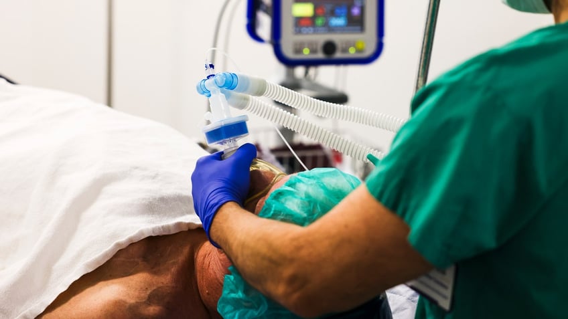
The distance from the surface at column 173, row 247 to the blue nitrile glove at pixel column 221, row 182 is 0.3 meters.
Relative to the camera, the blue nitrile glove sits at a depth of 1.1 meters.
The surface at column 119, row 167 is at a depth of 1.4 meters.
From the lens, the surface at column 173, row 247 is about 1.4 meters away.
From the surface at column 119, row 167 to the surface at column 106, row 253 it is 0.2 meters.
